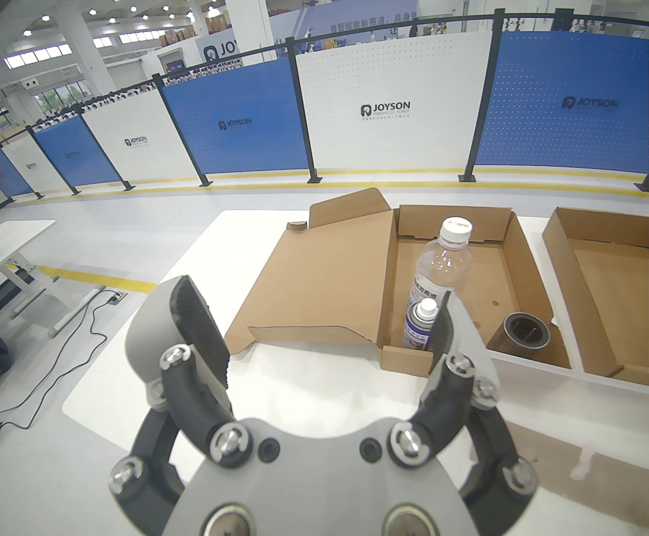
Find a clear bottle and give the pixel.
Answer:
(443, 264)

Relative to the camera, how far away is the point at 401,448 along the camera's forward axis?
58 millimetres

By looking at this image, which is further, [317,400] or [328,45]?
[328,45]

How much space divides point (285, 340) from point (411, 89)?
2.282m

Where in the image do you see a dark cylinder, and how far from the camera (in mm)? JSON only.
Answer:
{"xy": [524, 332], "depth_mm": 291}

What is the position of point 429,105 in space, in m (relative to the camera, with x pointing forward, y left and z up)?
(1.867, -0.876, 1.377)

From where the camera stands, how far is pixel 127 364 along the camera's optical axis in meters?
0.425

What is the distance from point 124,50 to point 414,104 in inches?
136.21

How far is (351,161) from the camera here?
2.370 m

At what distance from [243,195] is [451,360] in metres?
2.759

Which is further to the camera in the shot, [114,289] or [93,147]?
[93,147]

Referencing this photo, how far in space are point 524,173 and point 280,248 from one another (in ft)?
8.202

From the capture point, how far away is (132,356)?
84 millimetres

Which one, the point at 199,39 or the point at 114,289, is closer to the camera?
the point at 114,289

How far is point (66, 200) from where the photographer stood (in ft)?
11.587

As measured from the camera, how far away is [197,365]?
0.272 ft

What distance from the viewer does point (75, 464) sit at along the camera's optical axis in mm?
1069

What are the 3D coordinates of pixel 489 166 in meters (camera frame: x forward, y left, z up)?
(2.074, -1.496, 0.986)

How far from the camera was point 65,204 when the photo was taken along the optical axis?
3.416 meters

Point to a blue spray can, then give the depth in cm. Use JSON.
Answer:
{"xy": [420, 324], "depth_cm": 28.0}
